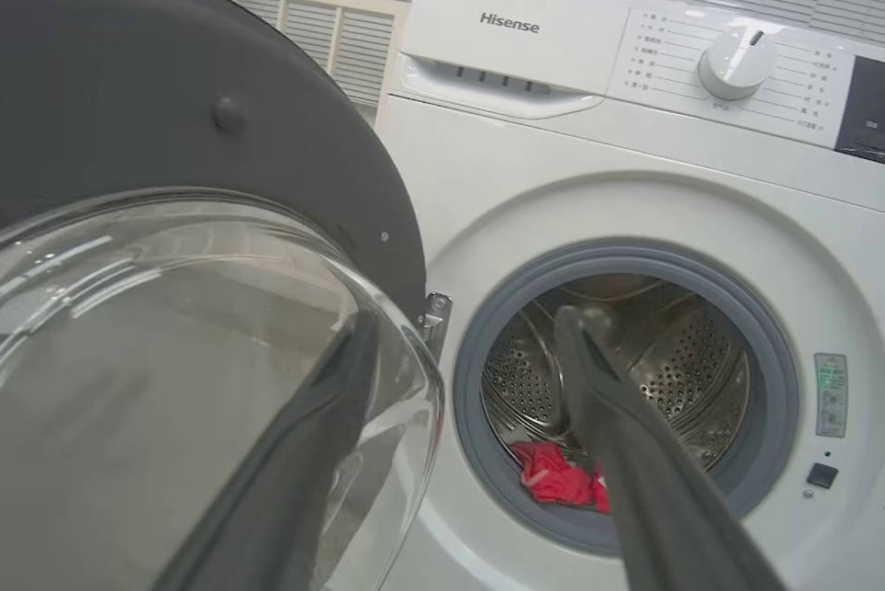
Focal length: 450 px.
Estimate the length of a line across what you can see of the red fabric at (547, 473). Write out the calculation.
Physical size ≈ 8.2 cm
Opposite edges: (522, 473), (586, 473)
Size in the image = 586 − 522 = 64 px
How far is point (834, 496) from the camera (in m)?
0.422
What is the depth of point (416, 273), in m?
0.389
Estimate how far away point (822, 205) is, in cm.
36.9
